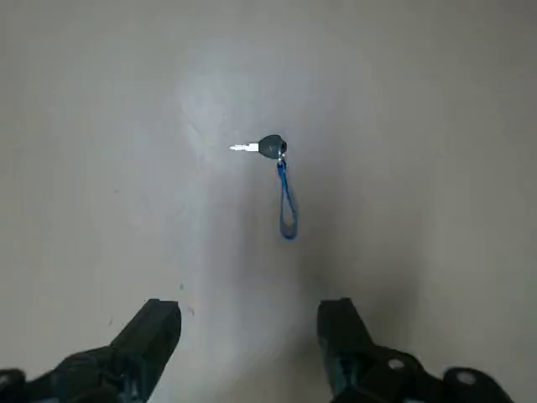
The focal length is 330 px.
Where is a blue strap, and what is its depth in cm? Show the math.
Position in the image: (288, 230)
Opposite edges: (286, 162), (289, 239)
Apparent size = sqrt((289 - 286)**2 + (239 - 162)**2) = 77 px
Physical size ~ 9.4 cm
Distance from the camera = focal length * physical size / apparent size = 330 * 9.4 / 77 = 40.3 cm
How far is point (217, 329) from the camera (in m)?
0.412
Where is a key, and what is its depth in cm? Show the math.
Position in the image: (271, 146)
Opposite edges: (231, 146), (286, 146)
Apparent size = 286 - 231 = 55 px
Physical size ~ 6.5 cm
Distance from the camera = focal length * physical size / apparent size = 330 * 6.5 / 55 = 39.0 cm
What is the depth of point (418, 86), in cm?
38.2
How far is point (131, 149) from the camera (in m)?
0.374
